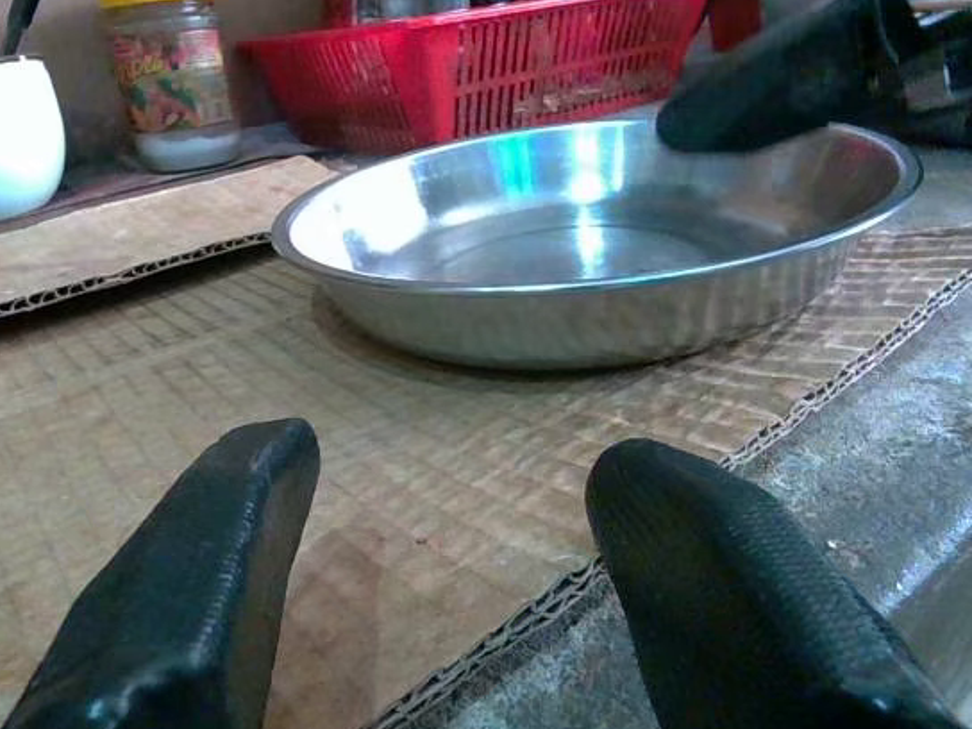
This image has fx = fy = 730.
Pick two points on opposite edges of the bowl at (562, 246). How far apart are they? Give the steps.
Actual span ≈ 12.6 cm
Endpoints: (299, 266), (876, 224)
Apparent span = √((876 − 299)² + (266 − 224)²) = 579 px
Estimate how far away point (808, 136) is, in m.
0.209
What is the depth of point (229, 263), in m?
0.276
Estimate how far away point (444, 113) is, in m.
0.429
